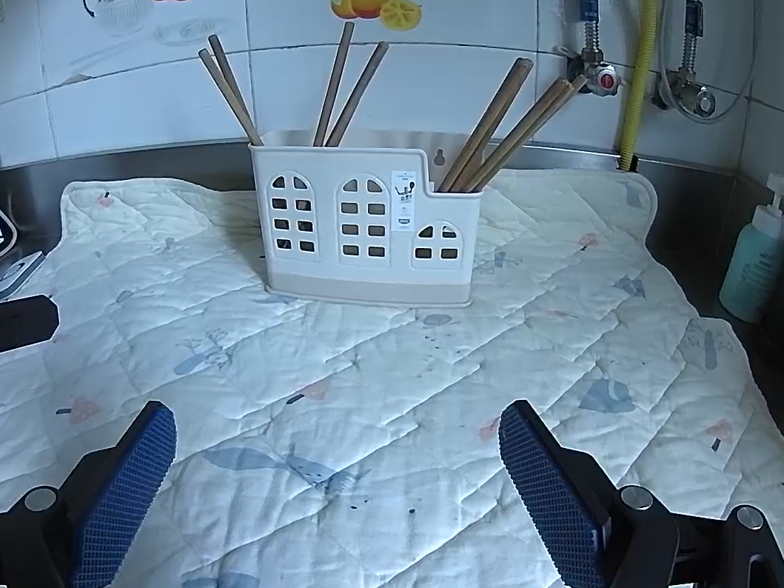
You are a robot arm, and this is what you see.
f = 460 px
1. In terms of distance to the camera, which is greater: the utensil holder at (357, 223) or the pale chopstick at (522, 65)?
the utensil holder
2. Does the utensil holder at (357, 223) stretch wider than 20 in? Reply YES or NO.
NO
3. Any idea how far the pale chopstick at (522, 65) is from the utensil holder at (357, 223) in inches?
roughly 7.2 in
